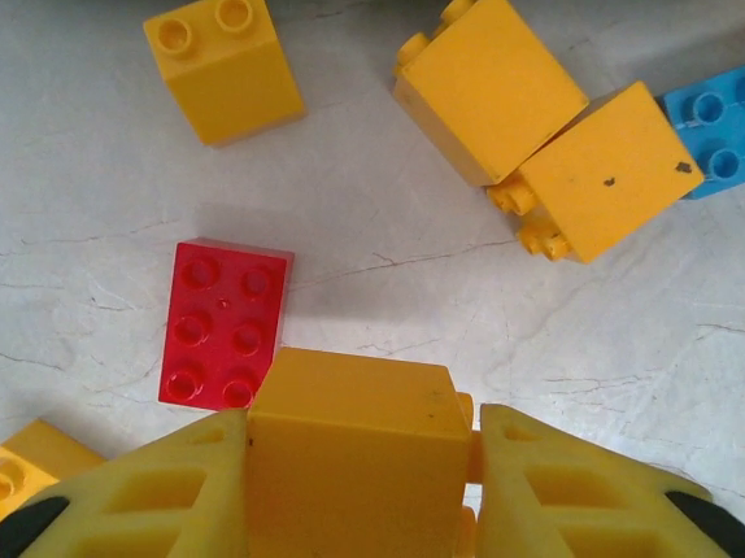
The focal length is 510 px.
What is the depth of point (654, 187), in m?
0.131
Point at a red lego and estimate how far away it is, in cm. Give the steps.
Pixel: (226, 322)
Edges: (168, 318), (278, 335)
Apparent size = sqrt((278 - 168)^2 + (335 - 318)^2) = 111 px
Real size ≈ 3.2 cm
Distance from the camera = focal length * real size / apparent size = 510 * 3.2 / 111 = 14.7 cm
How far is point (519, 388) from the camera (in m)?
0.169
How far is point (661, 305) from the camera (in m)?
0.166
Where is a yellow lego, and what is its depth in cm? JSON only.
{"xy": [354, 448], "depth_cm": 7.8}
